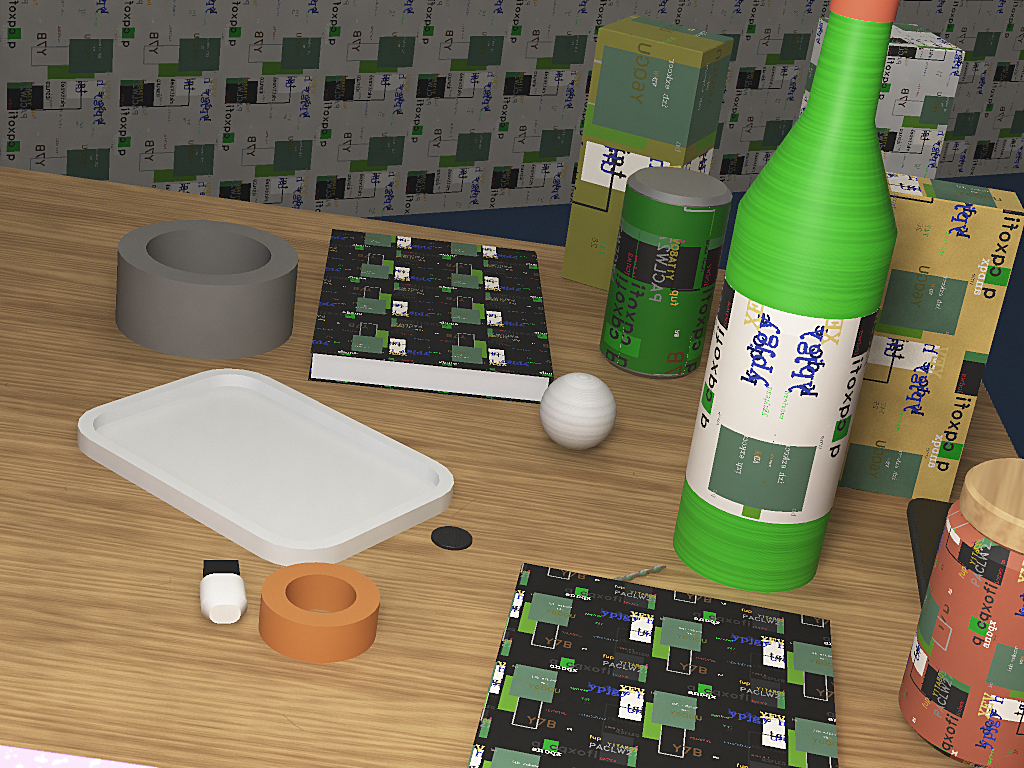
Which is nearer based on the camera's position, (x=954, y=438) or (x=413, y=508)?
(x=413, y=508)

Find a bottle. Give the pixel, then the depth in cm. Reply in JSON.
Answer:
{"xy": [794, 327], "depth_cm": 78.7}

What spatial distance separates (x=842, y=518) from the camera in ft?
3.053

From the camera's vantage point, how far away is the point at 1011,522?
2.260 ft

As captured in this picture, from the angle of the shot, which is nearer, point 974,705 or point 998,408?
point 974,705

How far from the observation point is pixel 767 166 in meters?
0.793

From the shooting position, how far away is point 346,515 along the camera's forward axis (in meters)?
0.856

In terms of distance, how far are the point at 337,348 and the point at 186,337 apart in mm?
90

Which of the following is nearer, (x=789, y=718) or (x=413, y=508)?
(x=789, y=718)

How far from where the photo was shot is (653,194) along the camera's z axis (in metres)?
1.021

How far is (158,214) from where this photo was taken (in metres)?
1.219

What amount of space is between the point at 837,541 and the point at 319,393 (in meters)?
0.309

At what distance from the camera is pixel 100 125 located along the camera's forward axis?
3624mm

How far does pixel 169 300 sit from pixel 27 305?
111mm

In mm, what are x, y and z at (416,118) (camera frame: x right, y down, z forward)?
(-227, -632, 4018)

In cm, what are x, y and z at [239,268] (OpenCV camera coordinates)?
(-17.4, -7.4, 107.9)

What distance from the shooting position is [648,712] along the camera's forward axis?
28.34 inches

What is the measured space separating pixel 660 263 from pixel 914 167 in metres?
0.212
